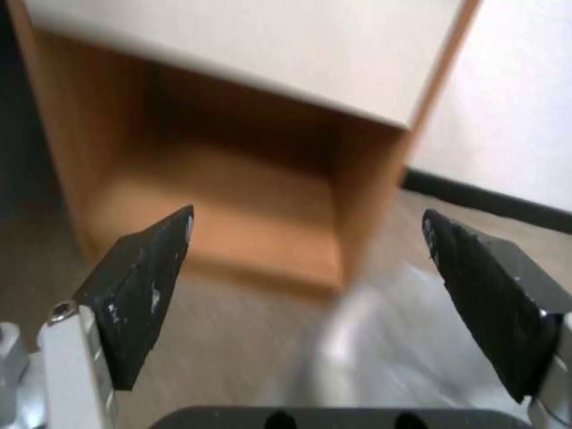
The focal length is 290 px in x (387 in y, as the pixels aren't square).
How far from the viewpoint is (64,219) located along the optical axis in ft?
1.520

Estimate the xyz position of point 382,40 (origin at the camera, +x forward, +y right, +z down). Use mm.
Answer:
(240, 79, -108)

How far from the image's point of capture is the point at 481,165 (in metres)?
0.665

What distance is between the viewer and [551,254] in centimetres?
68.5

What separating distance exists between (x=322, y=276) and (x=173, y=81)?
427mm

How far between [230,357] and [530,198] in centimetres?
74.8

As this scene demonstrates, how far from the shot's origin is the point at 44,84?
0.286 m

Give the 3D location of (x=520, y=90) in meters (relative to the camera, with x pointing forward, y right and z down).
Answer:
(0.575, 0.467, -0.187)

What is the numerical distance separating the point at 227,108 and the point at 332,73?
400 millimetres

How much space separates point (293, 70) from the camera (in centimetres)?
25.4

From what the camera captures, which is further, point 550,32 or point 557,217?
point 557,217

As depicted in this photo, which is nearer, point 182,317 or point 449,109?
point 182,317

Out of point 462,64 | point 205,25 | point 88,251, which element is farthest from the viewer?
point 462,64

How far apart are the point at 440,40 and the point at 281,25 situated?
0.131 metres

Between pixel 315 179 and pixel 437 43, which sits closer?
pixel 437 43

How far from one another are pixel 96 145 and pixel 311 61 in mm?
316

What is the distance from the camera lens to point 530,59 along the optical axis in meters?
0.545

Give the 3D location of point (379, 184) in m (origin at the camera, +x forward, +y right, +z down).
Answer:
(0.345, 0.111, -0.027)

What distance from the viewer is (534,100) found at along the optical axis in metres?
0.583

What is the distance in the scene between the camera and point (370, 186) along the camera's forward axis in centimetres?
37.3

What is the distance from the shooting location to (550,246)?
0.701 metres

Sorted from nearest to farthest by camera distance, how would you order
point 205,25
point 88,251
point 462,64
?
1. point 205,25
2. point 88,251
3. point 462,64
